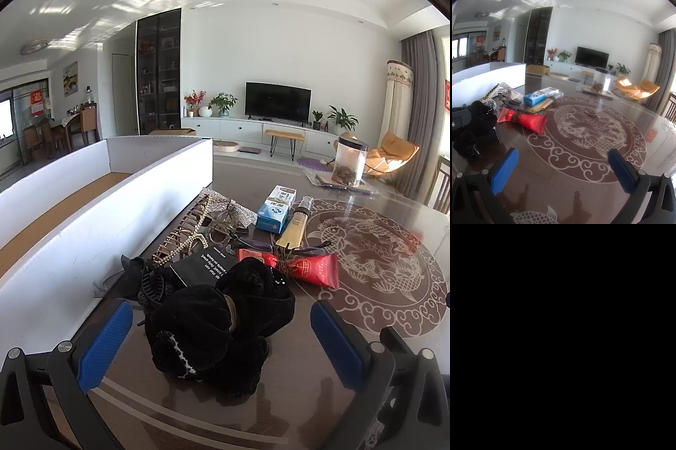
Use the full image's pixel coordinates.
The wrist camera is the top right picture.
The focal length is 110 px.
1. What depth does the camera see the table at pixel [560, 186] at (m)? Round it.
roughly 0.13 m
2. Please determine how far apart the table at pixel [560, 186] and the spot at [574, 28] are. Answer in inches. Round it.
roughly 132 in
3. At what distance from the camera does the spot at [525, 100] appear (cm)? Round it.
roughly 30 cm
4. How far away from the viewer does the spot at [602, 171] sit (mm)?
roughly 159 mm
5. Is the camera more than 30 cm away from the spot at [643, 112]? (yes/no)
yes
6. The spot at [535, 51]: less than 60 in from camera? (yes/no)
no
